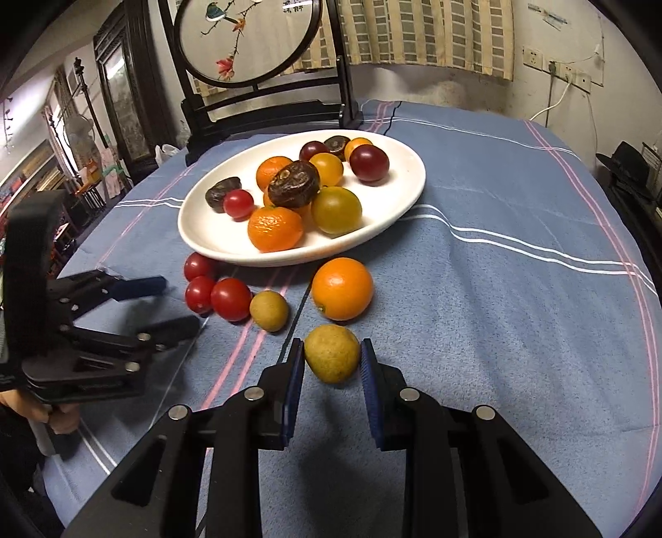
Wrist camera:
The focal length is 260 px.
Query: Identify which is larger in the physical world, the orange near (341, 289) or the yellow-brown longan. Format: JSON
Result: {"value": "orange"}
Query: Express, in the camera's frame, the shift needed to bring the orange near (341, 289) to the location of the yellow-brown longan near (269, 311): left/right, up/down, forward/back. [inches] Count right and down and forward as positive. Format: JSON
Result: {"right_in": -1.8, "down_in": 0.6, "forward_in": 0.4}
